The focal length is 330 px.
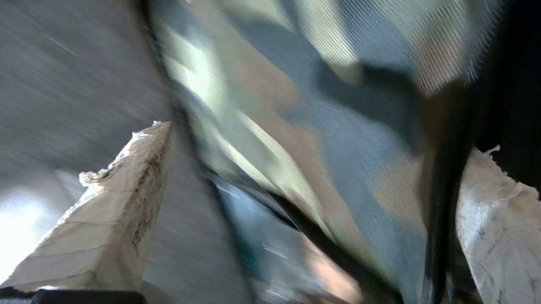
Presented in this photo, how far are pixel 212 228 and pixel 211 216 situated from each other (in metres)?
0.027

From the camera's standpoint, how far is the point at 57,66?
1.652ft

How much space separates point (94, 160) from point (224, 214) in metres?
0.291

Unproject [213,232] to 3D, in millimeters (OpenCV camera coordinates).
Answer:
(-122, 175, 707)

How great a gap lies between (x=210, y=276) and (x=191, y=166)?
0.245 m

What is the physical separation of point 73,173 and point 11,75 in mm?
167

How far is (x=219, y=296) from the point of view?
723 millimetres

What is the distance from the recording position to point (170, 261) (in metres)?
0.657

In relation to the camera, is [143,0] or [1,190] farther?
[143,0]

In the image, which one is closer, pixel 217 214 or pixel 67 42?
pixel 67 42

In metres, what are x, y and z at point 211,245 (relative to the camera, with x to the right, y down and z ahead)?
(-0.127, 0.202, 0.705)

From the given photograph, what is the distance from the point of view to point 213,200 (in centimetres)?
70.5

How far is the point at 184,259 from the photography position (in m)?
0.674

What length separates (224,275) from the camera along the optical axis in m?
0.728

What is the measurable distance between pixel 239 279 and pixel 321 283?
195mm

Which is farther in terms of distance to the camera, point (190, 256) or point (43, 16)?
point (190, 256)

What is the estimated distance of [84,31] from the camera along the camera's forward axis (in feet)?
1.710

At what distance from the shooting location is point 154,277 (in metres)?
0.638

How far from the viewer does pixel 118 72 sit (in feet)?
1.814

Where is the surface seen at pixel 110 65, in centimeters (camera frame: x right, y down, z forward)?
(-26.4, -14.2, 54.6)

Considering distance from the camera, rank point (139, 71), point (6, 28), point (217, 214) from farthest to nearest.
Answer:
1. point (217, 214)
2. point (139, 71)
3. point (6, 28)

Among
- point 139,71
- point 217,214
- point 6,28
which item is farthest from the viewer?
point 217,214

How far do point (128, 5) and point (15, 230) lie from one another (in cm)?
40.8
